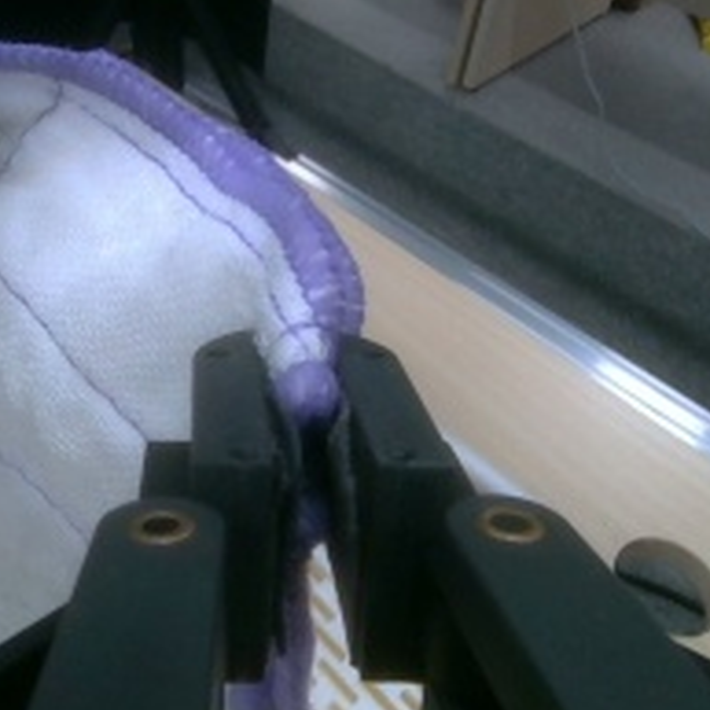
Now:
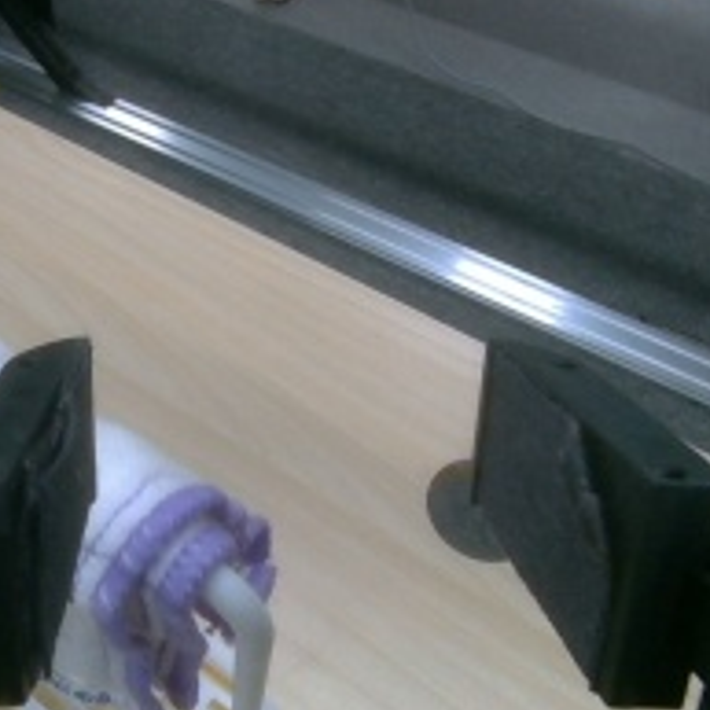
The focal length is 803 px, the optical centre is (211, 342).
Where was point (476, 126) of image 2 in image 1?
[650, 241]
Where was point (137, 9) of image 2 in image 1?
[331, 74]
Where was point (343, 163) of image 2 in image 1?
[509, 253]
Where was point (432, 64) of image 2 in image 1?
[613, 173]
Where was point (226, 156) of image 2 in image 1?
[395, 225]
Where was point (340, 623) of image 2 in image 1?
hidden
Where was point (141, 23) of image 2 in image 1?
[333, 89]
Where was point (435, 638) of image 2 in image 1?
hidden
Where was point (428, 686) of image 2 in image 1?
out of view
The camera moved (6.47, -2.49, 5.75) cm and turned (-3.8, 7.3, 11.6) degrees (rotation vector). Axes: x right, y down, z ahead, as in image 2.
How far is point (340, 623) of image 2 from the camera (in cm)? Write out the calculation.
Same point in image 1: hidden, so can't triangulate
Estimated depth ≈ 32.7 cm
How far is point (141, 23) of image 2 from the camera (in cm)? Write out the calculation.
Same point in image 1: (333, 89)
Lens distortion: small
Corrected for the turn = (333, 89) rotated by (3.8, -7.3, -11.6) degrees = (173, 22)
Shift in x = 173 − 141 = 32 px
Pixels from centre = 173 − 211 = -38 px
Depth = (focal length × move right − pixels from centre × move ahead) / shift = (803 × 6.47 − (-38) × 5.75) / 32 = (5195.41 − (-218.5)) / 32 = 5413.91 / 32 = 169.2 cm
